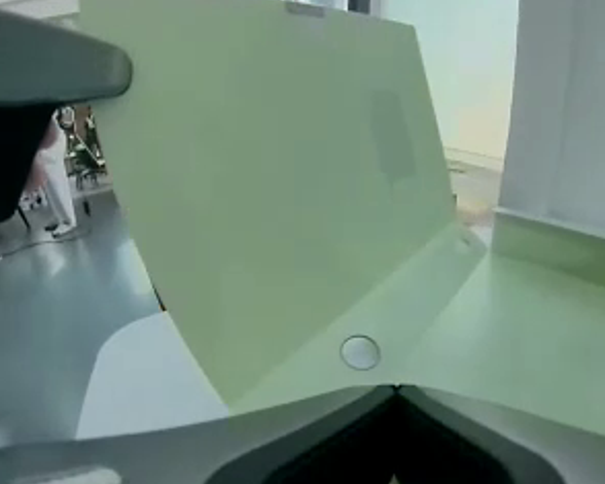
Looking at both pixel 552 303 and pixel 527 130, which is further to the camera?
pixel 527 130

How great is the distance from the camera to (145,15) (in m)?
0.144

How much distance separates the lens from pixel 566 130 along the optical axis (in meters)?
0.331

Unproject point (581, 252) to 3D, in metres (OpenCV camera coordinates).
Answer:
(0.276, 0.013, 0.231)

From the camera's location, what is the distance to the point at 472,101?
81.3 centimetres

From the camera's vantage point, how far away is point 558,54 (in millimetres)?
303

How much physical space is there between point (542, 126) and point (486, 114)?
1.636 feet

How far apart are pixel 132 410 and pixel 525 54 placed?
0.629 metres

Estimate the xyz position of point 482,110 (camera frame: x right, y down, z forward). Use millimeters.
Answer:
(526, -409, 786)

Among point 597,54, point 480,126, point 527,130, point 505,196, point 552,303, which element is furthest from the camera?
point 480,126

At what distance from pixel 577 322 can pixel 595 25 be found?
16.34 inches

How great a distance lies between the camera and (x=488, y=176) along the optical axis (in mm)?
775

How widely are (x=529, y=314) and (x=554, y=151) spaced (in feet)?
1.008

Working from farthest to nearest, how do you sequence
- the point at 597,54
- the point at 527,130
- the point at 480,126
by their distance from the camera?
the point at 480,126 > the point at 527,130 > the point at 597,54

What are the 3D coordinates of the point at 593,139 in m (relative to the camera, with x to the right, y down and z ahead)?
(0.400, -0.150, 0.299)

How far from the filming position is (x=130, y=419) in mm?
206

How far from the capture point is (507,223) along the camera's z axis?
0.294 m

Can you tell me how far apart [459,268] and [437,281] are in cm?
3.9

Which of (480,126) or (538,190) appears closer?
(538,190)

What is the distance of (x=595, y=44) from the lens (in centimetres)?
25.4

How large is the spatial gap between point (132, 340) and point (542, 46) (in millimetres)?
624

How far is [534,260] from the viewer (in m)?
0.280
